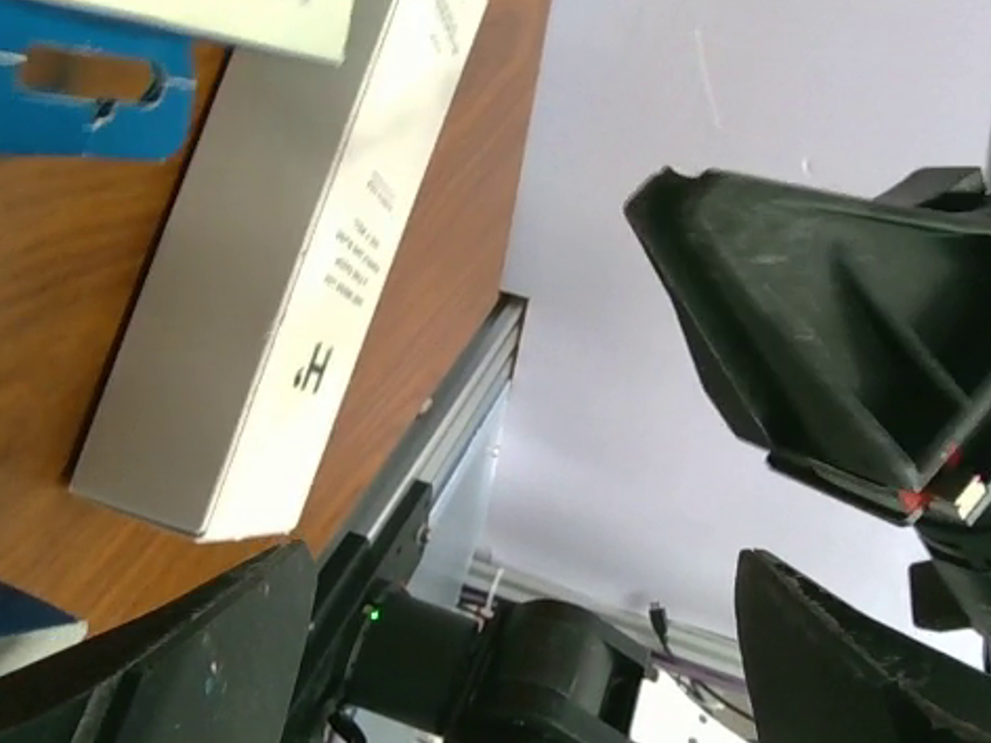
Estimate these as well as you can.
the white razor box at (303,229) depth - 0.180 meters
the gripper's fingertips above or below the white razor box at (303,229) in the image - below
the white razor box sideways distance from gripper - 0.049 meters left
